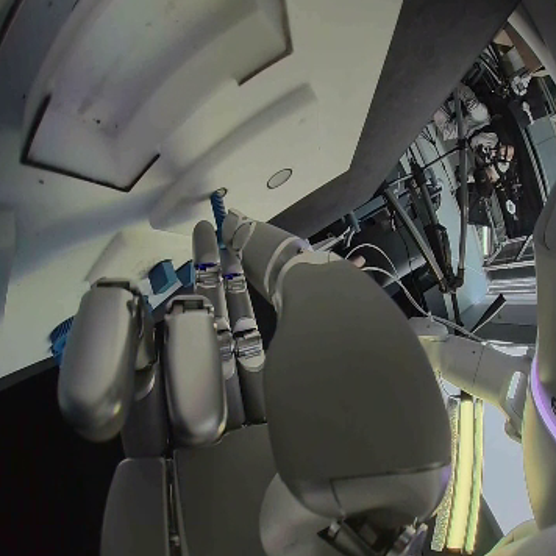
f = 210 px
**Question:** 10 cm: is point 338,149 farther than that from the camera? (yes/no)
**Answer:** yes

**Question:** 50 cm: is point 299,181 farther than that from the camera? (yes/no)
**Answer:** no

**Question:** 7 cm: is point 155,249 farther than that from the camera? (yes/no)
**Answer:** yes

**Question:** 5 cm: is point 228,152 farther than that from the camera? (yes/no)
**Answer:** yes

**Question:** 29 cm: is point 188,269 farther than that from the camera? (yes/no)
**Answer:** no

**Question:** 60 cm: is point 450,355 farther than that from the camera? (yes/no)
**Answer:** no

